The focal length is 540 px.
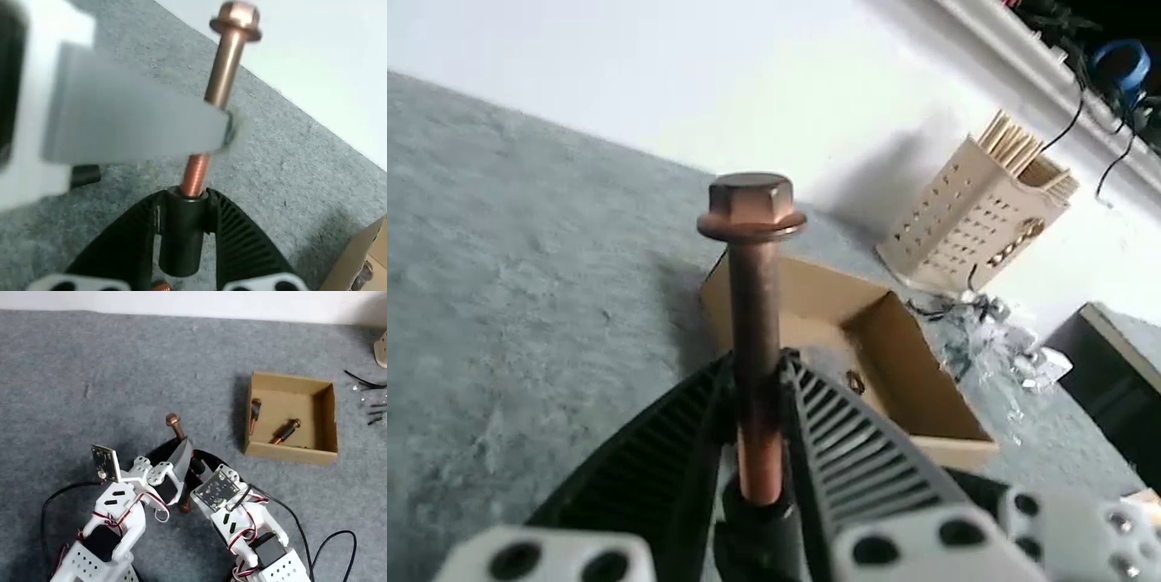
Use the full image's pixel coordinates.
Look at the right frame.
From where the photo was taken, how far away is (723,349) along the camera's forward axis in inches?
12.64

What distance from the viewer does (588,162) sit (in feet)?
1.336

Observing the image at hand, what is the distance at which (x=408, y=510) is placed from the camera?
17.8 centimetres

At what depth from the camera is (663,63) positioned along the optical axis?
432 mm

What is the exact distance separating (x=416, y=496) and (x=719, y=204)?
0.535 feet

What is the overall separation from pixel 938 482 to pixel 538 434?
0.190 metres

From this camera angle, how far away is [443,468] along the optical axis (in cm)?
19.4

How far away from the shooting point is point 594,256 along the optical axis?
330mm

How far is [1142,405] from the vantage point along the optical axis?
0.913 metres

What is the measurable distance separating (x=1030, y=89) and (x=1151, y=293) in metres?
0.654

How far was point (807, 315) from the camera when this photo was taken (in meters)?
0.410

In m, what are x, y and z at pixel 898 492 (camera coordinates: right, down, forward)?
(0.018, 0.029, 0.079)

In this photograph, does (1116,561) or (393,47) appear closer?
(1116,561)

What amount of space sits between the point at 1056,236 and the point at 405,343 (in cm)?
78.3

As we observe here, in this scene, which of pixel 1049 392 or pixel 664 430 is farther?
pixel 1049 392

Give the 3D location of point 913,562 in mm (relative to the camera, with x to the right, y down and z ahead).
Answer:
(17, 33, 67)
